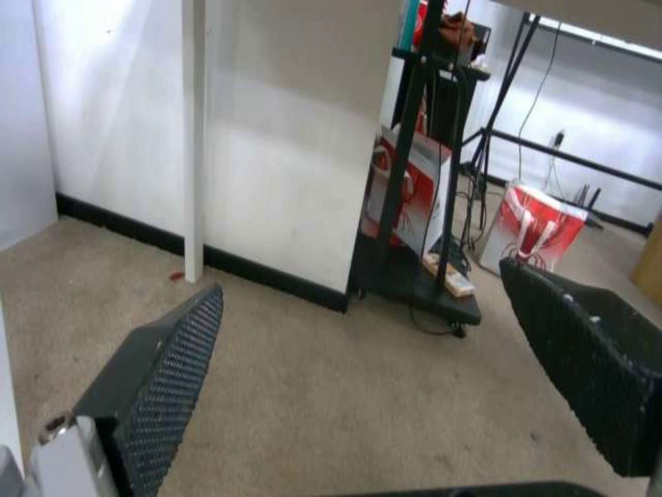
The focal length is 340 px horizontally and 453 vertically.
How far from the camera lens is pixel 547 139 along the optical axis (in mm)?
2676

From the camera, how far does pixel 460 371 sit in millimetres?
929

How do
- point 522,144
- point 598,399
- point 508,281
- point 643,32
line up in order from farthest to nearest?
1. point 522,144
2. point 643,32
3. point 508,281
4. point 598,399

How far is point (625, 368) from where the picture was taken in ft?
0.22

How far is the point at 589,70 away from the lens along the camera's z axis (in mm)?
2486

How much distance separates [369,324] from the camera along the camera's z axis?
3.205 feet

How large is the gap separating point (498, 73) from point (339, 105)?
2.23 m

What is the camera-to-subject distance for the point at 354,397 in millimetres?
766

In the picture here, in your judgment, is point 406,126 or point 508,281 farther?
point 406,126

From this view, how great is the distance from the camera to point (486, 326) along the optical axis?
3.704 feet

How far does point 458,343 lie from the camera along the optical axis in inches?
40.08

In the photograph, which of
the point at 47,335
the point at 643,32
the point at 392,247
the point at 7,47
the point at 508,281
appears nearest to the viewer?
the point at 508,281

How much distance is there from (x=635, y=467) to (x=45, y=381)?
0.82 m

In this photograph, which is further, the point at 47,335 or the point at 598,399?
the point at 47,335

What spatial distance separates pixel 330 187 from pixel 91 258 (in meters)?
0.67

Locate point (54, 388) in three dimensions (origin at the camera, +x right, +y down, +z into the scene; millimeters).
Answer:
(-514, 187, 610)

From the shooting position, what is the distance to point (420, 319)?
1.06 meters

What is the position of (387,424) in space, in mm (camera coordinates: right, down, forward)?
(122, 280, 733)

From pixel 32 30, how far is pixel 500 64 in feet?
8.81

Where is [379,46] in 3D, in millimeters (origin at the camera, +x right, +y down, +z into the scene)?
(108, -354, 756)

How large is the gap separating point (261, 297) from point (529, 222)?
3.526 ft

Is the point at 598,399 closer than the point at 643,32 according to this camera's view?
Yes

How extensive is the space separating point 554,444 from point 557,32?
225.7 cm
